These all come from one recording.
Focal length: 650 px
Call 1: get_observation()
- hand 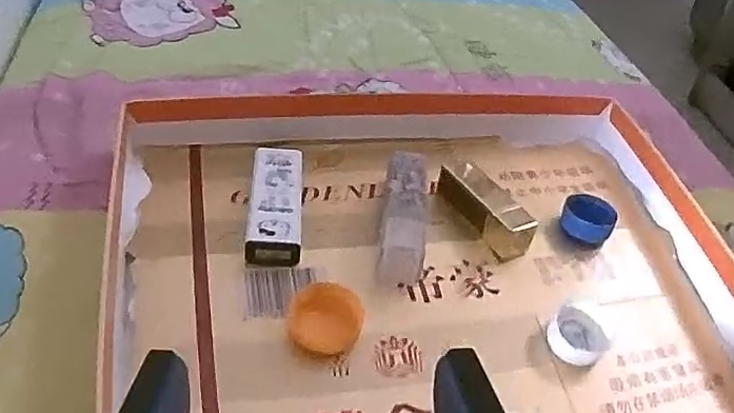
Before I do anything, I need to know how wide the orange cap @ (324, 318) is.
About 32 mm.
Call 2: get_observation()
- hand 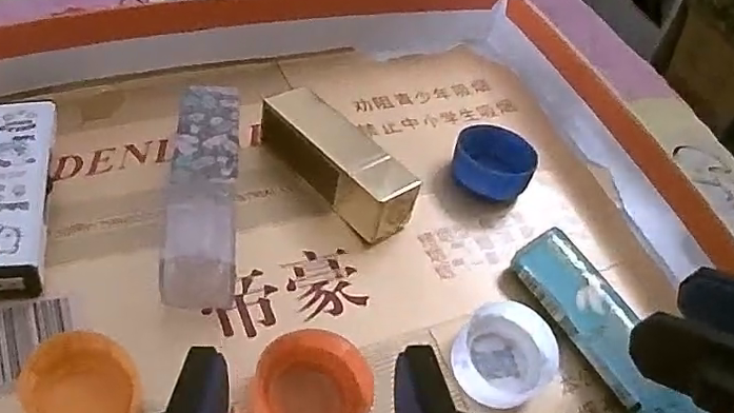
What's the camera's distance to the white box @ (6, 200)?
About 176 mm.
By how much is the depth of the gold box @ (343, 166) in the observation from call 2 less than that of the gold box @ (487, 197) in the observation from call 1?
115 mm.
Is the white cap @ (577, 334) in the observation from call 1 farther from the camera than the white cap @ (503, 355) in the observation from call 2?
Yes.
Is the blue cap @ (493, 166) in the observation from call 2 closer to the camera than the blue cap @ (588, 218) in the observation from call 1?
Yes.
